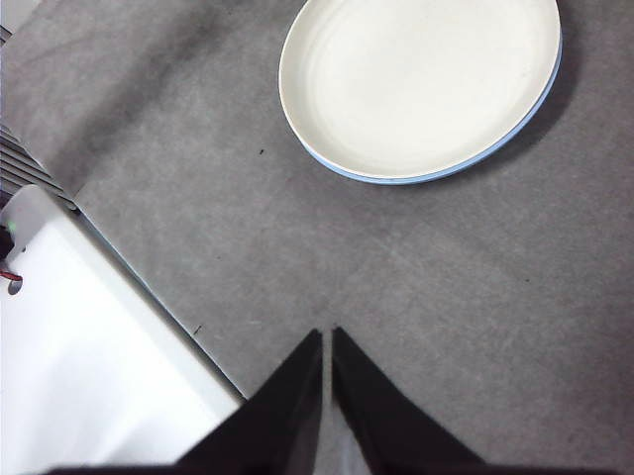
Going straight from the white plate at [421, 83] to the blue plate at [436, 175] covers 9.1 cm.
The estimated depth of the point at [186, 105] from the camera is 44.5 cm.
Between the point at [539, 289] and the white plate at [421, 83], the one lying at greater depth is the white plate at [421, 83].
